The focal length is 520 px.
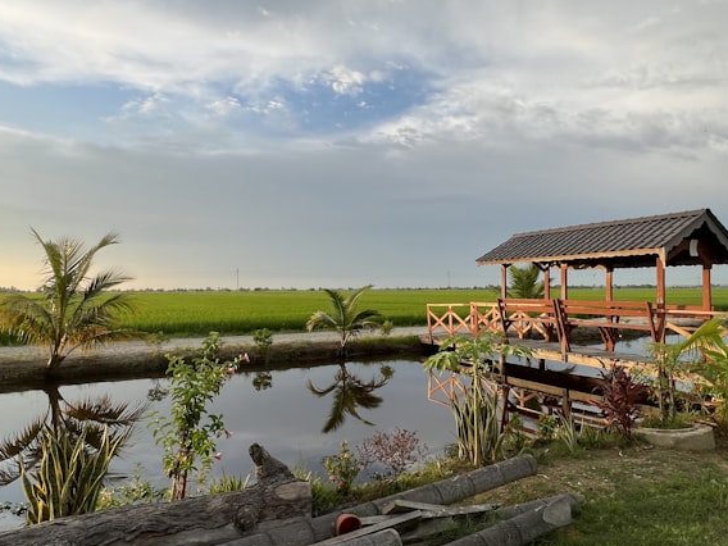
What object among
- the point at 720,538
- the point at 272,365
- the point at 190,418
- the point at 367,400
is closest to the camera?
the point at 720,538

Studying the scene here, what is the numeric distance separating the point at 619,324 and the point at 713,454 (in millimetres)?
7039

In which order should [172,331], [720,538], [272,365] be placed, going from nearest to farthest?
[720,538], [272,365], [172,331]

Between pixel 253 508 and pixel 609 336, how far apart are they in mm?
10810

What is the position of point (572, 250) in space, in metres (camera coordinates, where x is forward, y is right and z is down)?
(13.17, 5.42, -0.55)

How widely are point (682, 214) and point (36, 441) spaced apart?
12.8 m

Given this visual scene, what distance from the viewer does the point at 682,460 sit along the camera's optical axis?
17.5 ft

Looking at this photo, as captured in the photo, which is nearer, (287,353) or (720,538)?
(720,538)

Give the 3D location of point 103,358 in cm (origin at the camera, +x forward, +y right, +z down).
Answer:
(1431, -674, 224)

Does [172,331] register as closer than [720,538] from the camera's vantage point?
No

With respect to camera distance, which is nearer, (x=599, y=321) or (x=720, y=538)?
(x=720, y=538)

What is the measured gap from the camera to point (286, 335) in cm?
2030

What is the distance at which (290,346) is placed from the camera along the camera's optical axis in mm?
16790

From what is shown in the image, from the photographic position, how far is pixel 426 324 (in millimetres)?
25480

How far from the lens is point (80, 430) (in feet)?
28.0

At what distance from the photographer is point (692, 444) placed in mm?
5704

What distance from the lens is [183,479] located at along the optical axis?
5.18 meters

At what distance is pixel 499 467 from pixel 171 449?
3.65 metres

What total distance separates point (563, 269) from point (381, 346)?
690cm

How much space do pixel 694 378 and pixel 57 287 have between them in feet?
42.6

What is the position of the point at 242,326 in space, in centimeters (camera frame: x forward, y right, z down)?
(2085, -460, 209)

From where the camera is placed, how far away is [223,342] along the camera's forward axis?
16916 mm

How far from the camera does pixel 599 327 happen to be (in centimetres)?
1259
